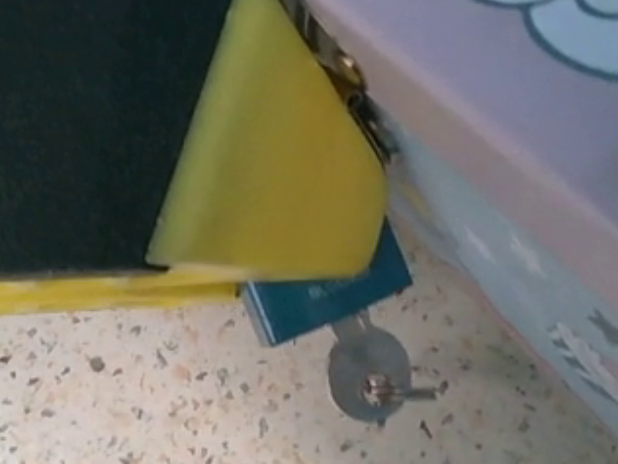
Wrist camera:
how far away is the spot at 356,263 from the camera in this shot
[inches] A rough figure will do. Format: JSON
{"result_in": 4}

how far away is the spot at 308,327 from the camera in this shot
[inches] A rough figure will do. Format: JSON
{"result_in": 4}

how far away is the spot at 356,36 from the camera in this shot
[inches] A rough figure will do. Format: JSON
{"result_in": 3}

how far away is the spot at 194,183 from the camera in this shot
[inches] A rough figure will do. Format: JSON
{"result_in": 3}

